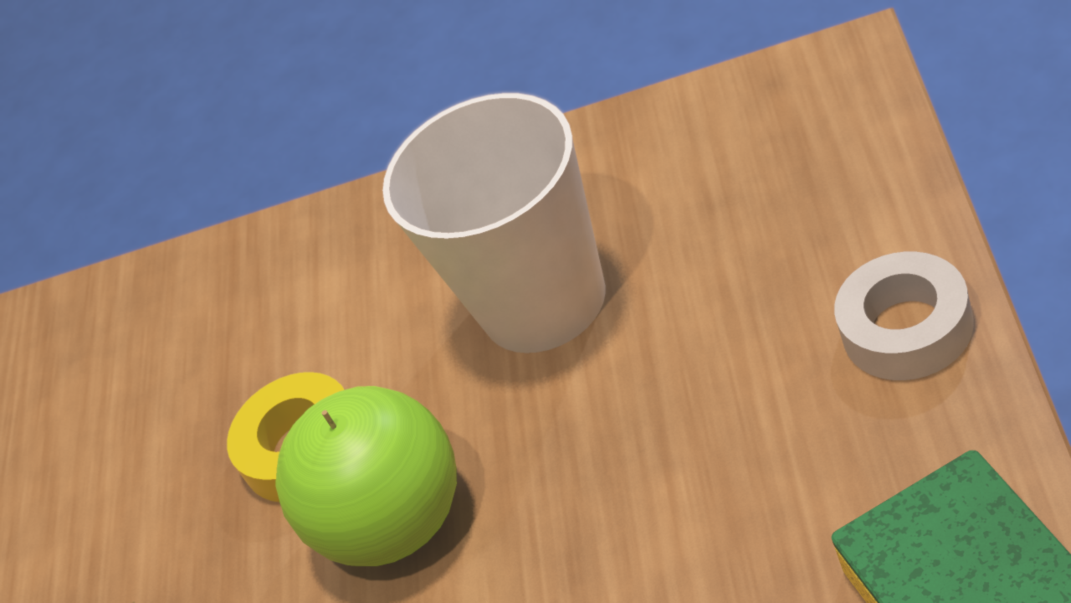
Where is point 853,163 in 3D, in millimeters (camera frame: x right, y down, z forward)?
(155, -67, 848)

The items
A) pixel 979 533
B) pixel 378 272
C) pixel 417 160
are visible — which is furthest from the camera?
pixel 378 272

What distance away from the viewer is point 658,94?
0.93 metres

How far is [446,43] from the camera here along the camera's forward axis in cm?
251.7

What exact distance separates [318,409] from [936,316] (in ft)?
0.88

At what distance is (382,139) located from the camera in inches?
95.26

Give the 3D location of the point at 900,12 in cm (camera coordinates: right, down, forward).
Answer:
(47.2, -37.4, 224.9)

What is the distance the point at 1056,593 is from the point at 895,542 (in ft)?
0.21

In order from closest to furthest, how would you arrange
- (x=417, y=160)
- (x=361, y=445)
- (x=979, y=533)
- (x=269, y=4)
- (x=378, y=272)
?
(x=979, y=533), (x=361, y=445), (x=417, y=160), (x=378, y=272), (x=269, y=4)

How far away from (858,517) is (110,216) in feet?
6.48

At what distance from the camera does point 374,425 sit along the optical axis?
73.8 cm

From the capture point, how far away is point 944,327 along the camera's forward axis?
0.74 m

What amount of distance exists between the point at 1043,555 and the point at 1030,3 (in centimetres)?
166.1

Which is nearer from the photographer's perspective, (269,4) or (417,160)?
(417,160)

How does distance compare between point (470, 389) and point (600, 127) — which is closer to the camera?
point (470, 389)

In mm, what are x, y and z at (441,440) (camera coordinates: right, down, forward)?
(-41, 60, 755)

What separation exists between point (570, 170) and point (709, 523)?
6.54 inches

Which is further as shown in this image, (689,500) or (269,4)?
(269,4)

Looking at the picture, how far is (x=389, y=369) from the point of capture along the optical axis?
2.814ft

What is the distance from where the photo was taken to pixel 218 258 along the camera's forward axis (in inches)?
37.64

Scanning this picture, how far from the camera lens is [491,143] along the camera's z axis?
2.720 feet

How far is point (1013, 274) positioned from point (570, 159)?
49.18 inches

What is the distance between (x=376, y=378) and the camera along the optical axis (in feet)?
2.81
